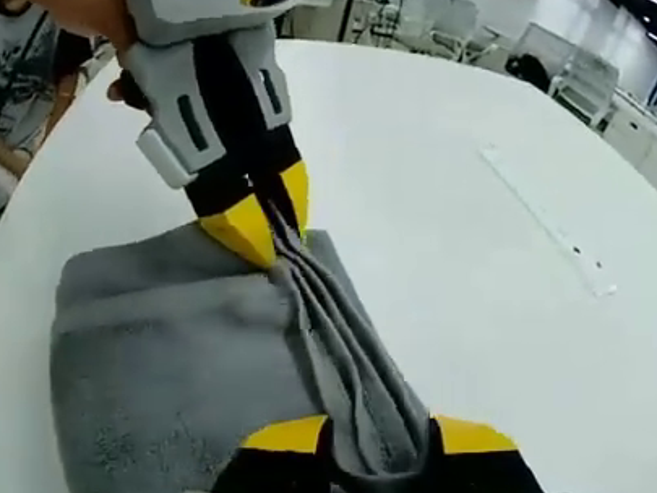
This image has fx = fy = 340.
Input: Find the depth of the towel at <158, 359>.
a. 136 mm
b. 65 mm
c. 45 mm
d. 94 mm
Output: a
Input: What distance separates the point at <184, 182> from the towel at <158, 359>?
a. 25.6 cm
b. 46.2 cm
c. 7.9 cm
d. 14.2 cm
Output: c
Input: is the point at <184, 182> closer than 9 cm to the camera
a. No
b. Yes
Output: a
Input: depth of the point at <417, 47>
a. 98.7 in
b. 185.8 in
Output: a
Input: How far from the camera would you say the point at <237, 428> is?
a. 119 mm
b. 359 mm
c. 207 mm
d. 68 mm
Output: a
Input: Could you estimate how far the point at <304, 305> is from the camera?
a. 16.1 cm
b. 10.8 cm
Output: a
